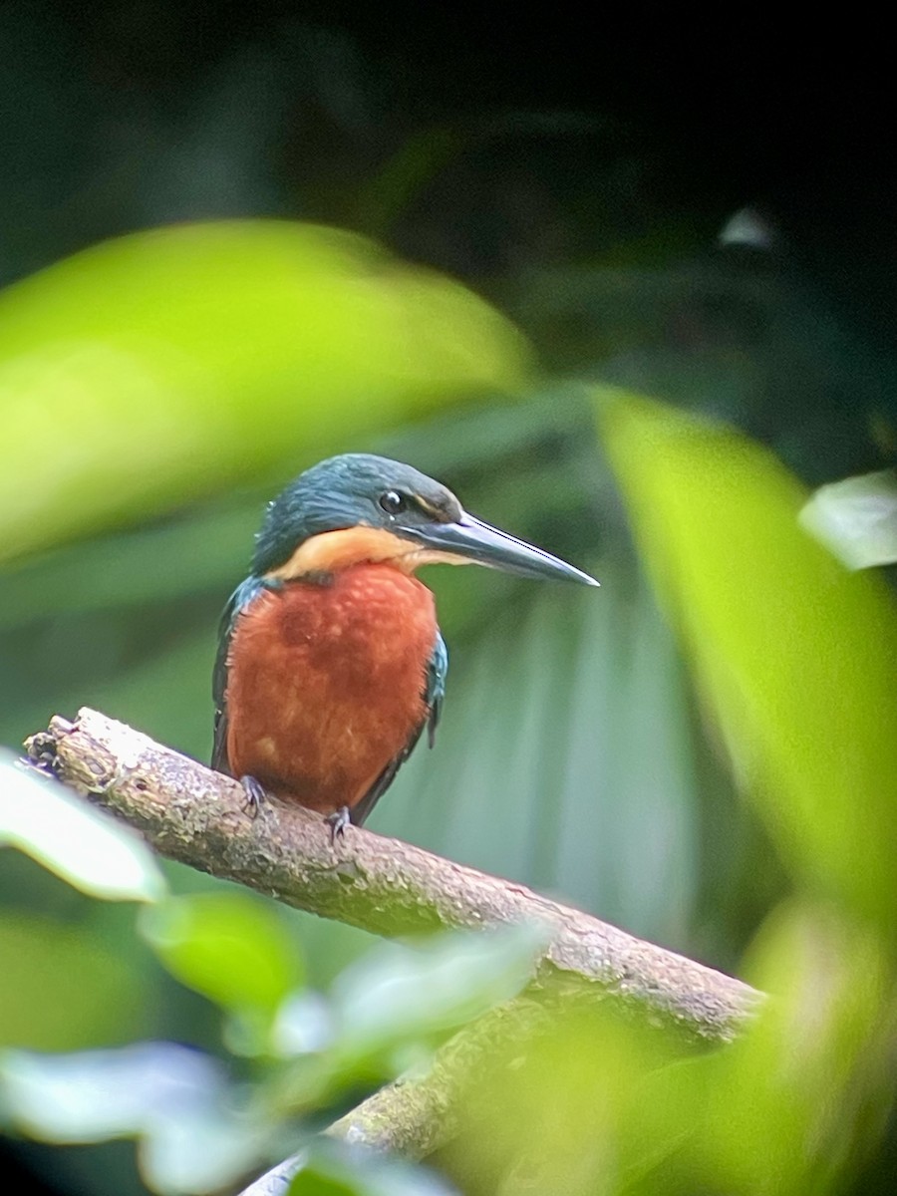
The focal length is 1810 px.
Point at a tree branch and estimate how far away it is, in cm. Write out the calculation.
Position in the image: (373, 877)
Opposite edges: (26, 746), (749, 1015)
Size in pixels = √((749 - 26)² + (1015 - 746)²) = 771 px
True size ≈ 20.3 cm
Depth = focal length × true size / size in pixels = 1810 × 20.3 / 771 = 47.7 cm
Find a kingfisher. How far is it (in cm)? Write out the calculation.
Position in the image: (345, 633)
Opposite edges: (255, 808), (417, 471)
Size in pixels = √((417 - 255)² + (808 - 471)²) = 374 px
True size ≈ 10.8 cm
Depth = focal length × true size / size in pixels = 1810 × 10.8 / 374 = 52.3 cm
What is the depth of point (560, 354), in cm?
50.3
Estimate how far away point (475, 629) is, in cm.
51.4
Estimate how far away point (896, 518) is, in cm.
42.3
